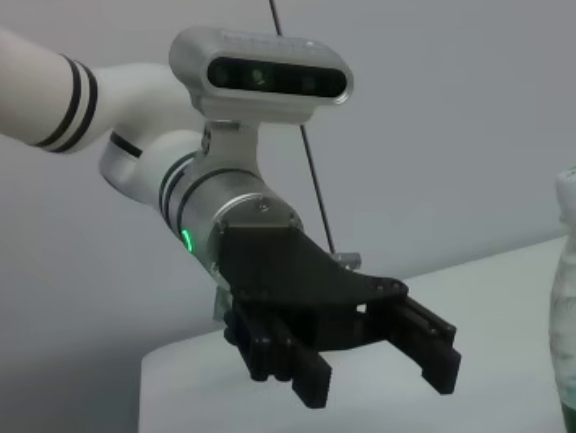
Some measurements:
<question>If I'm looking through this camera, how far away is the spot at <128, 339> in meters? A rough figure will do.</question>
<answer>0.92 meters</answer>
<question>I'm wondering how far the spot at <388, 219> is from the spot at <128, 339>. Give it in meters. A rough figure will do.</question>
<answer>0.27 meters</answer>
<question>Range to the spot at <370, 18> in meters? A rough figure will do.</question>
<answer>0.90 meters</answer>
